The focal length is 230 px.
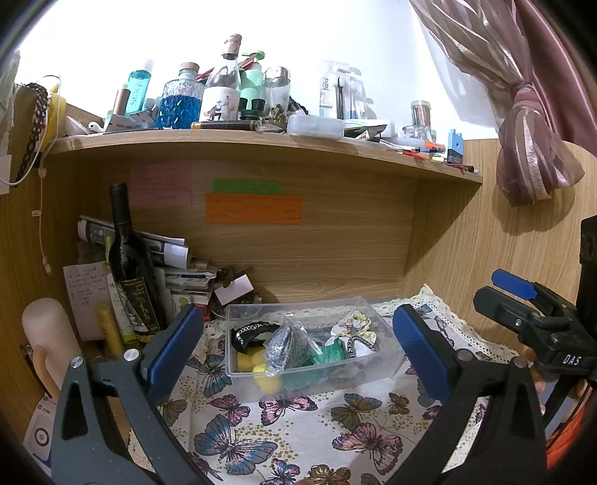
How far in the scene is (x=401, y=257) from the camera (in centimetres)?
60.2

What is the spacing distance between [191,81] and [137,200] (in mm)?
282

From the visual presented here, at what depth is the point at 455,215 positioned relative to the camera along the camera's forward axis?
433 mm

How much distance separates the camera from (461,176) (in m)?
0.327

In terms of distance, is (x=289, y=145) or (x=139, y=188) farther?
(x=139, y=188)

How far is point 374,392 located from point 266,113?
18.44 inches

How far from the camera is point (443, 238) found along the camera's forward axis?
1.546 feet

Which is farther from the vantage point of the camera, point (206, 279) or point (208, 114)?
point (206, 279)

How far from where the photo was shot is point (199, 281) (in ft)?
1.166

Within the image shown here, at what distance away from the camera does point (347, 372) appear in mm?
274

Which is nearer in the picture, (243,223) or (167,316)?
(167,316)

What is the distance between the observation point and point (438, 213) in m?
0.486

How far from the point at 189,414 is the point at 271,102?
47.4 centimetres

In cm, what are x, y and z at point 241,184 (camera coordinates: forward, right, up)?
(44.6, -11.6, 11.7)

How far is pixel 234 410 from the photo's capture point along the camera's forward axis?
0.237 meters

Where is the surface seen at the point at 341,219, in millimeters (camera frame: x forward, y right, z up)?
(525, 100, 51)

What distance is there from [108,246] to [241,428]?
1.062 ft

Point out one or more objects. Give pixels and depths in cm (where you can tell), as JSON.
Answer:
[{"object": "butterfly cloth", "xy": [284, 429], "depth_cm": 21.5}, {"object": "floral scrunchie", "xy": [353, 325], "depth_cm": 40.3}, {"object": "black studded band", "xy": [254, 332]}, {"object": "crinkled bag", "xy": [286, 345], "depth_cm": 26.2}, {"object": "wine bottle", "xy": [129, 261], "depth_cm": 25.2}]
